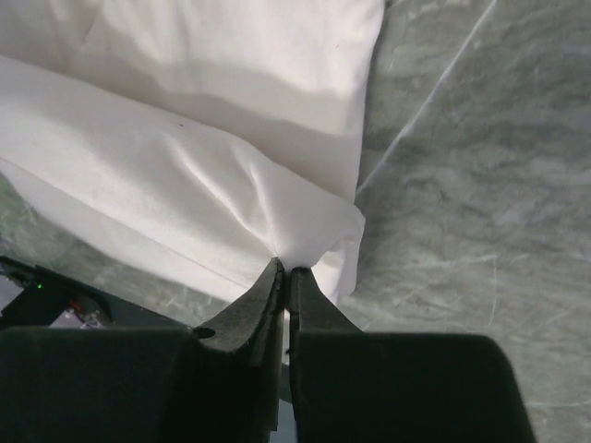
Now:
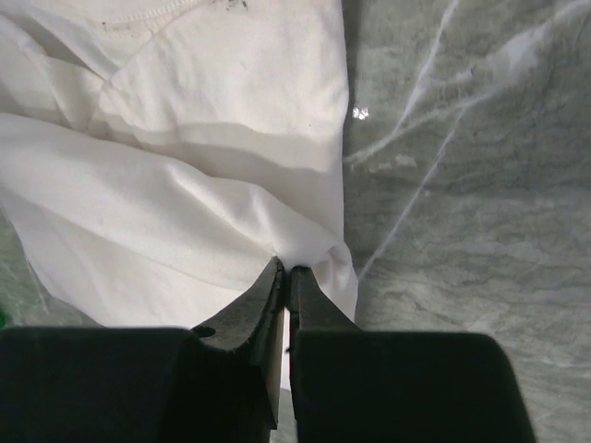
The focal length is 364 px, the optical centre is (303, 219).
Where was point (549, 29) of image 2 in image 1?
out of view
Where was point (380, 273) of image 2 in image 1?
[405, 157]
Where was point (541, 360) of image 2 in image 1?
[571, 255]
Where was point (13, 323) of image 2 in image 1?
[2, 239]
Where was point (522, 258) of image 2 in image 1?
[578, 130]
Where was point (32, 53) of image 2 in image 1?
out of view
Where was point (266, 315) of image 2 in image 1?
on the gripper
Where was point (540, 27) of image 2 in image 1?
out of view
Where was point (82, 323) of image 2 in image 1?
[73, 234]
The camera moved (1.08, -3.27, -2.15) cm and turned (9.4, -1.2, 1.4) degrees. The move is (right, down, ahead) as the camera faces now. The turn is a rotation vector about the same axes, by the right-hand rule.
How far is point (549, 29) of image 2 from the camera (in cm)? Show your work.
In image 1: out of view, so can't triangulate
Depth by eye: about 11.5 cm
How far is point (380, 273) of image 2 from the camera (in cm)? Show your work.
In image 1: (405, 157)
Lens distortion: small
Without the rotation = (405, 157) rotated by (-9.4, 1.2, -1.4) degrees = (411, 215)
Shift in y = 215 - 273 = -58 px
Pixels from centre = 215 - 219 = -4 px
Depth = (focal length * move down - pixels from centre * move ahead) / shift = (364 * (-3.27) - (-4) * (-2.15)) / (-58) = (-1190.28 - 8.6) / (-58) = -1198.88 / (-58) = 20.7 cm
